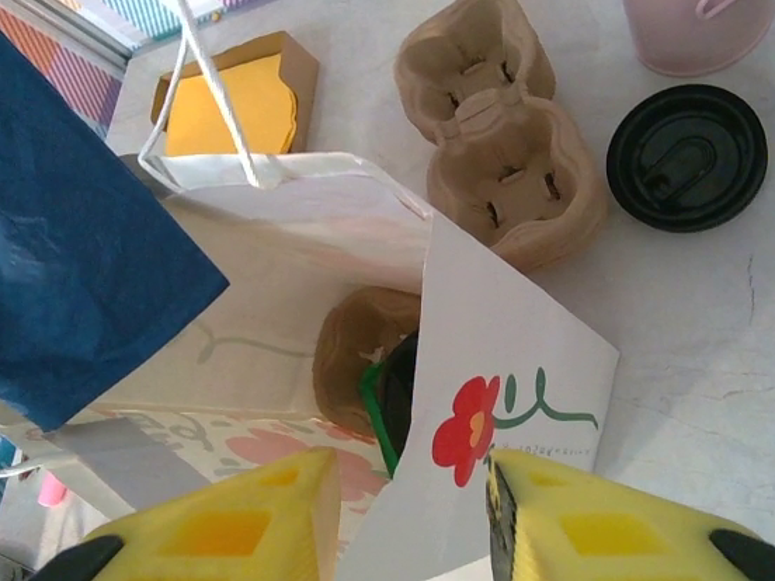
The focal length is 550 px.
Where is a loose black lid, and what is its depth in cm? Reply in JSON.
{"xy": [687, 159], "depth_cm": 35.4}
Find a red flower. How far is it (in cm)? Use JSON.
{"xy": [465, 431], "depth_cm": 18.6}
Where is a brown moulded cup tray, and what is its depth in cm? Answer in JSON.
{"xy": [501, 141], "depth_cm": 38.0}
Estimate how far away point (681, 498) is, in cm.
32.5
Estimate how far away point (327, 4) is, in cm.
64.5
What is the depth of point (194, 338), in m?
0.347
